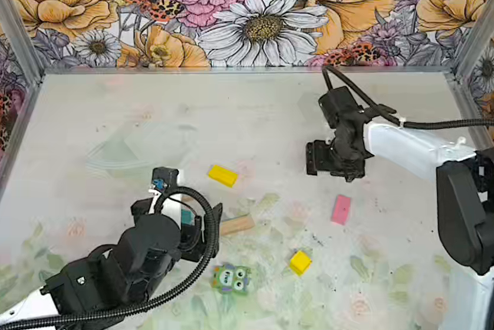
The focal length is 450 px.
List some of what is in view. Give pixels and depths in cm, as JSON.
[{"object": "green owl toy", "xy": [227, 278], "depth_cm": 86.0}, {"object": "yellow rectangular block", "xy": [225, 176], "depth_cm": 102.1}, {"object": "yellow cube block", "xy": [300, 262], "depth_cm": 87.6}, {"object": "pink rectangular block", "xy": [340, 212], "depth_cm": 96.4}]
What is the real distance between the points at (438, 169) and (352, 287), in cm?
41.5
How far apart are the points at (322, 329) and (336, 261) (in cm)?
13.4
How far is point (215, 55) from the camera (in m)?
1.242
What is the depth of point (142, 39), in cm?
119.9
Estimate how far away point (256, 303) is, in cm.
84.6
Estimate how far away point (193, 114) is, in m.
1.151
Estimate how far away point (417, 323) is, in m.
0.825
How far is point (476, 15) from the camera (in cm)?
114.7
